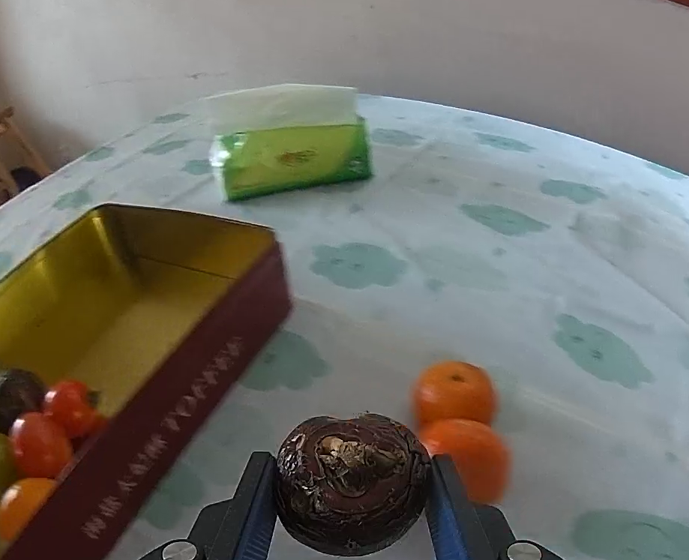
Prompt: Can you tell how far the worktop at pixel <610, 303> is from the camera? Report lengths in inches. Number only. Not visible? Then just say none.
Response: 10.4

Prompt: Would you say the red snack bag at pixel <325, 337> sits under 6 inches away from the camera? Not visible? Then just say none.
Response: none

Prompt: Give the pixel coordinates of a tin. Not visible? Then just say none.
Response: <168, 430>

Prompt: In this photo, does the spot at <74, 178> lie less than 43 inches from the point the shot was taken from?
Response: Yes.

